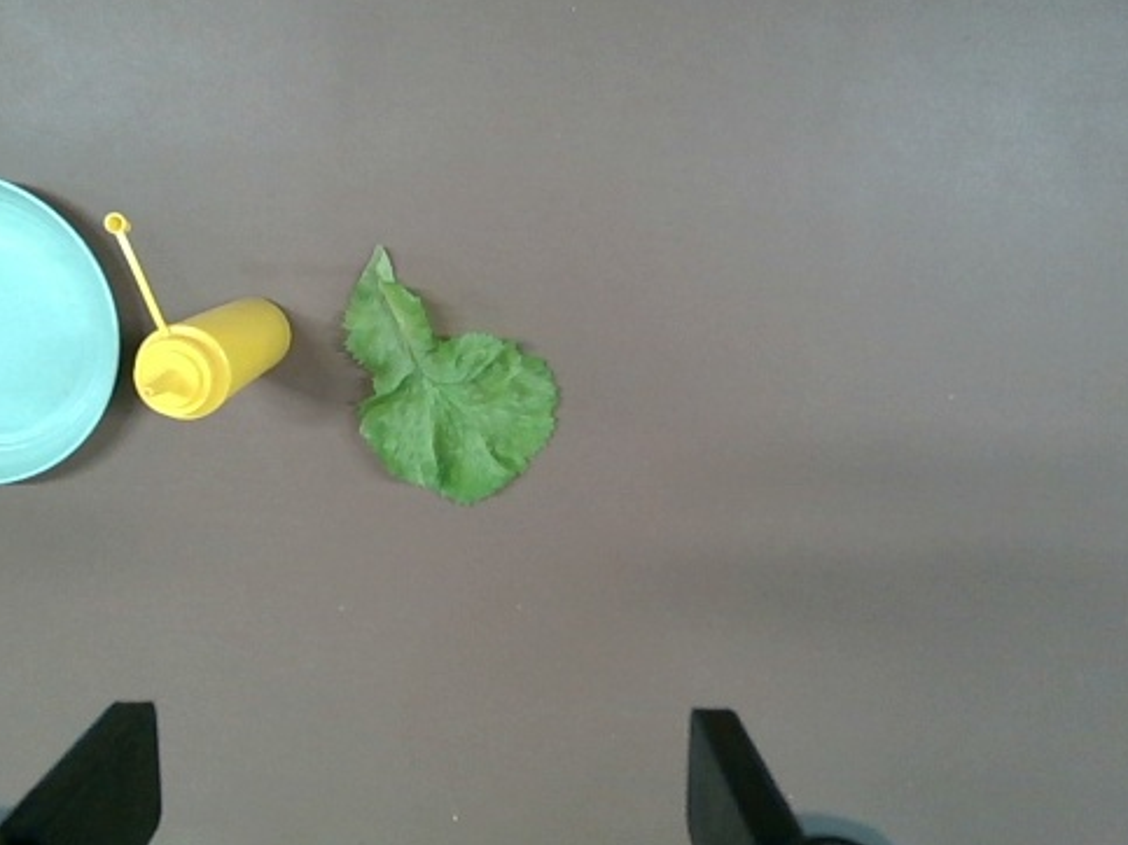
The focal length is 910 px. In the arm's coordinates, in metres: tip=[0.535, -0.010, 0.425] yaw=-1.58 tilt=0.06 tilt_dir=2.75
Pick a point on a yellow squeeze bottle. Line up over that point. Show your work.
Yellow squeeze bottle: pixel (192, 362)
Where the gripper would land: (483, 382)
Error right in the image: about -0.136 m
Error up in the image: about 0.033 m
Image right, in the arm's axes = (cos(yaw), sin(yaw)) = (cos(-1.58), sin(-1.58)) = (-0.009, -1.000)
Image up, in the arm's axes = (-sin(yaw), cos(yaw)) = (1.000, -0.009)
Move = error right * image right + error up * image up = -0.136 * (-0.009, -1.000) + 0.033 * (1.000, -0.009) = (0.034, 0.136) m
New position = tip + move = (0.535, -0.010) + (0.034, 0.136) = (0.569, 0.126) m
Length of the move = sqrt(0.034^2 + 0.136^2) = 0.140 m
Lined up before moving (within 0.02 m)? 0.140 >= 0.02, so no
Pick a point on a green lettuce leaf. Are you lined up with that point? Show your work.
Green lettuce leaf: pixel (456, 414)
Where the gripper would land: (483, 382)
Error right in the image: about -0.018 m
Error up in the image: about -0.020 m
Image right, in the arm's axes = (cos(yaw), sin(yaw)) = (cos(-1.58), sin(-1.58)) = (-0.009, -1.000)
Image up, in the arm's axes = (-sin(yaw), cos(yaw)) = (1.000, -0.009)
Move = error right * image right + error up * image up = -0.018 * (-0.009, -1.000) + (-0.020) * (1.000, -0.009) = (-0.020, 0.018) m
New position = tip + move = (0.535, -0.010) + (-0.020, 0.018) = (0.515, 0.008) m
Length of the move = sqrt((-0.020)^2 + 0.018^2) = 0.027 m
Lined up (within 0.02 m)? 0.027 >= 0.02, so no
